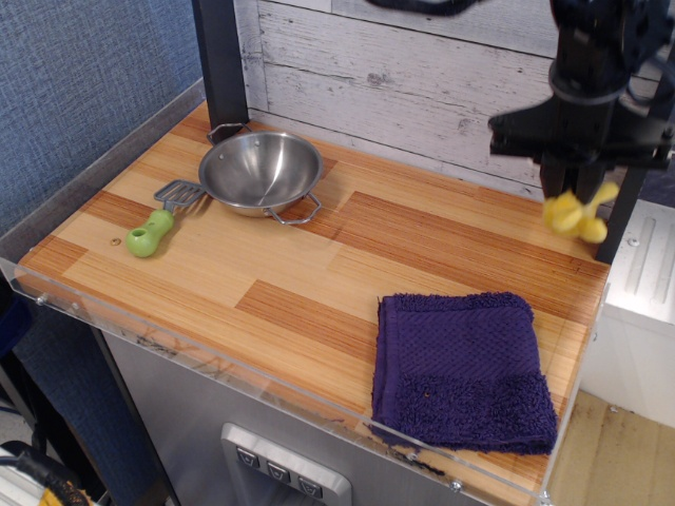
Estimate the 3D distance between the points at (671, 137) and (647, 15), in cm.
9.6
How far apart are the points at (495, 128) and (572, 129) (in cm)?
4.5
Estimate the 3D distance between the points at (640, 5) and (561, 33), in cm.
4.5
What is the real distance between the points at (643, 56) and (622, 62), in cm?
1.4
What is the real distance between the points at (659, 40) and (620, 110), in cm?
6.5
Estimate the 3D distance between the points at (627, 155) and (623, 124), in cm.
2.0
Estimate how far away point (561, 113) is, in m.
0.351
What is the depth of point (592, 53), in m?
0.307
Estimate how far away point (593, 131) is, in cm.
35.6
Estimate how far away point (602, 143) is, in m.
0.364
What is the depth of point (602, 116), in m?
0.344
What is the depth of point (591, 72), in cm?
31.6
